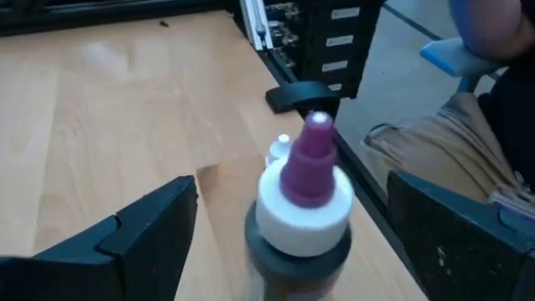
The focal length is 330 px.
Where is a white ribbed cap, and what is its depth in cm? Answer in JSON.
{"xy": [280, 146], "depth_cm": 17.5}
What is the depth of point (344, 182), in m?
0.093
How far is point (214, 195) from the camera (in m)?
0.205
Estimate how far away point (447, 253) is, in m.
0.078
